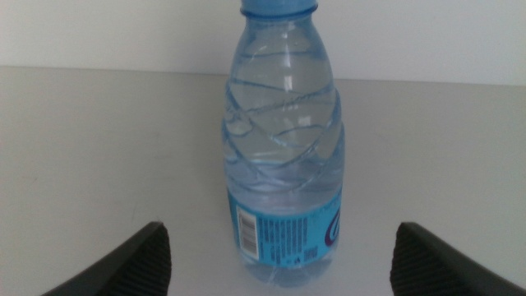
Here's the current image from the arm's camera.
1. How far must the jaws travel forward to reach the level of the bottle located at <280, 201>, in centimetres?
The bottle located at <280, 201> is 6.8 cm ahead.
